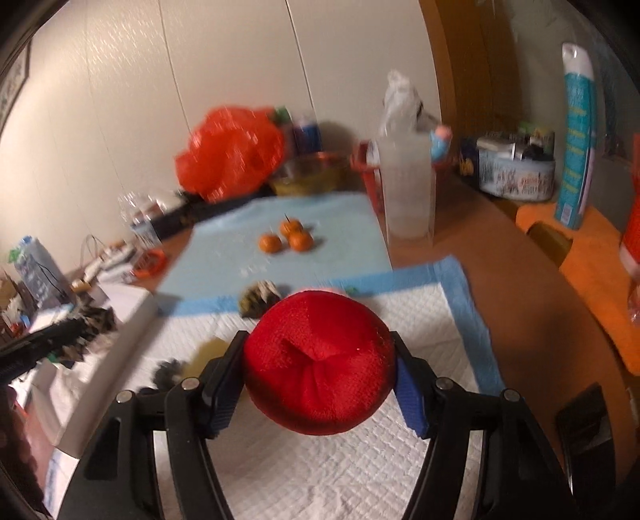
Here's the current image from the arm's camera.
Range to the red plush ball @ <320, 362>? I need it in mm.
90

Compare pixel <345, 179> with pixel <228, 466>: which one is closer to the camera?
pixel <228, 466>

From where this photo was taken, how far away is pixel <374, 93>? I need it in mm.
561

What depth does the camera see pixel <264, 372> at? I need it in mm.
87

